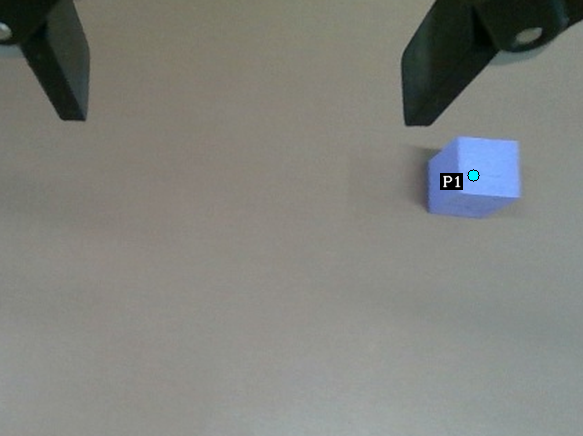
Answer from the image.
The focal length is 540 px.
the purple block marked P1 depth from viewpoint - 50.4 centimeters.
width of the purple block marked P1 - 8.8 centimeters.
